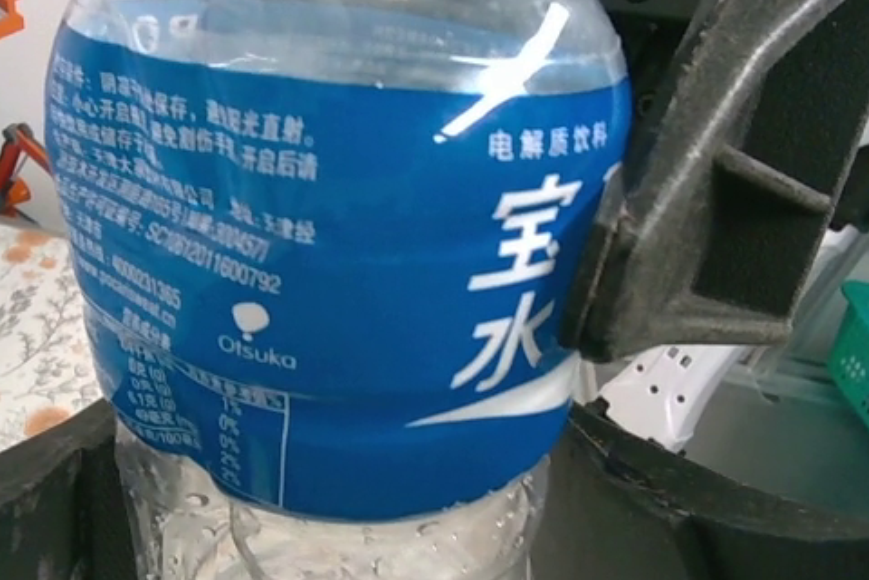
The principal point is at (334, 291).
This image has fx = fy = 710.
**Could you estimate the x, y, z coordinates of the blue-labelled bottle relative to the camera? I'd like them in centimetres, and the axes are x right, y down, z forward.**
(0.0, -1.5, 5.6)

**Suppose the camera sits at the origin with axes x right, y down, z forward. Where, in centimetres, is the blue label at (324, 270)?**
(-0.1, -0.2, 6.0)

